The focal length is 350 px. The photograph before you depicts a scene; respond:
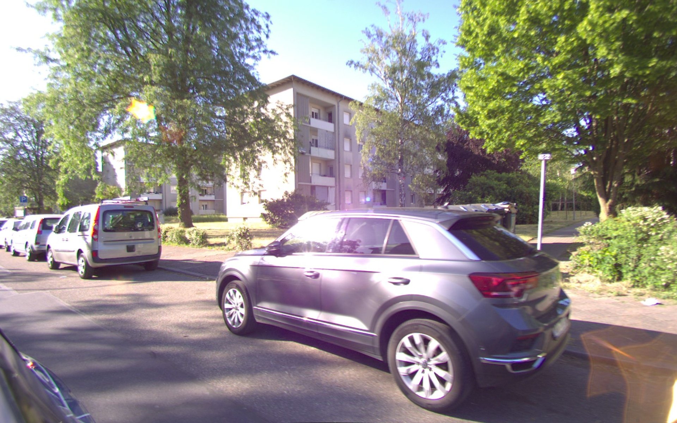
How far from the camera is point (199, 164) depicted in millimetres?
18699

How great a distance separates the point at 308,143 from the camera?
111 ft

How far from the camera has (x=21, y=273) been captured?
9.03m

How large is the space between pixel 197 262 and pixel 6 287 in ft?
13.5

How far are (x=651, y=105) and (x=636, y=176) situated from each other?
70.0 inches

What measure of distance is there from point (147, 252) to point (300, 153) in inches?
854

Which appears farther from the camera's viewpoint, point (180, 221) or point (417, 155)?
point (417, 155)

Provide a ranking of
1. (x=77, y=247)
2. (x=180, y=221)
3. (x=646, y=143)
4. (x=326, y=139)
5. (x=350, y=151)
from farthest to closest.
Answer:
(x=350, y=151) > (x=326, y=139) > (x=180, y=221) > (x=646, y=143) > (x=77, y=247)

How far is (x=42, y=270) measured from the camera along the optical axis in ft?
31.3

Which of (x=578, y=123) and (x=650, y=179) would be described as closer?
(x=578, y=123)

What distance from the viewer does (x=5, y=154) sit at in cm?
4490

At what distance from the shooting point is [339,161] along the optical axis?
36552 mm

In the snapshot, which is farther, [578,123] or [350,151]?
[350,151]

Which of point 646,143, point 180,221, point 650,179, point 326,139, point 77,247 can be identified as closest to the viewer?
point 77,247

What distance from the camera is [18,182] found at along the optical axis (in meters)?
47.0

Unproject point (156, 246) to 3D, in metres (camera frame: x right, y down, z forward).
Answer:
(-4.65, 0.92, 9.28)

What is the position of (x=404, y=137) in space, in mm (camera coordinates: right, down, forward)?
(5691, -5647, 28100)

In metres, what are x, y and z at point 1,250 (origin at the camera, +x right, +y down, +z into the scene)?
(-15.06, 1.77, 15.96)

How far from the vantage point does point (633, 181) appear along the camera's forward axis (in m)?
8.97

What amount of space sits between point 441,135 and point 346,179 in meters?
13.7

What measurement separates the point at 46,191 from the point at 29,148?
815 centimetres

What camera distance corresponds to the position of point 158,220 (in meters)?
9.48

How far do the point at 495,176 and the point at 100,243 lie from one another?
2478cm
